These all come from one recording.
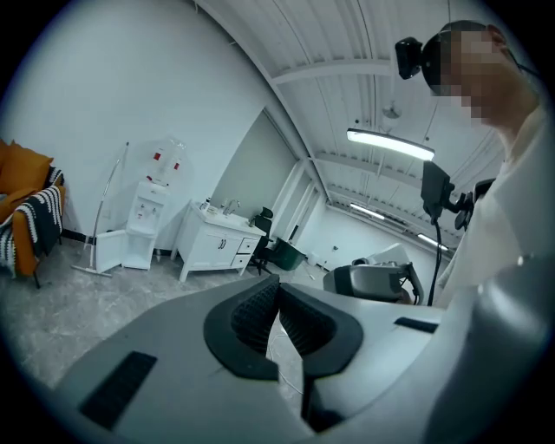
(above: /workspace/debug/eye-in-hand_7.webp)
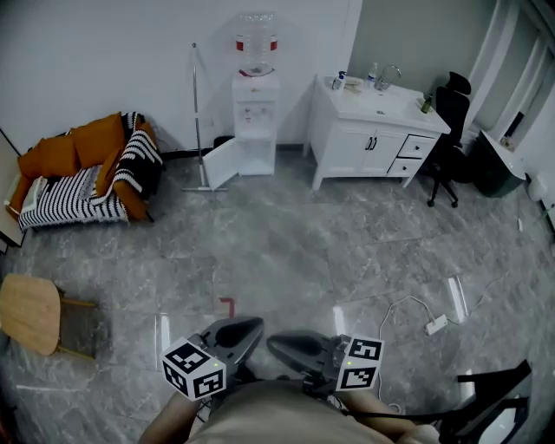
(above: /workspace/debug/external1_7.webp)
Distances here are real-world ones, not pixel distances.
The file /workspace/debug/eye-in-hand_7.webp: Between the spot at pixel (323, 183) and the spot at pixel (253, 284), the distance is 445 cm.
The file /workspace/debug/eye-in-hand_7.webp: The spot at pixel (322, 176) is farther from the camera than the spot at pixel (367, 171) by 146 cm.
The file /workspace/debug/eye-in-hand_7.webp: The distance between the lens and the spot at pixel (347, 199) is 435 cm.
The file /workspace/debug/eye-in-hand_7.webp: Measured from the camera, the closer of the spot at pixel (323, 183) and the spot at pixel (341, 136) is the spot at pixel (341, 136).
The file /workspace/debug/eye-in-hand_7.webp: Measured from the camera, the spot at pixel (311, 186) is 397 cm away.
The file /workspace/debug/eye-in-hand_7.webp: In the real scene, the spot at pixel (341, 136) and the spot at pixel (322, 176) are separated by 174 cm, point to point.
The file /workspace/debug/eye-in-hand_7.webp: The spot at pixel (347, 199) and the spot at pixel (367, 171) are 215 cm apart.
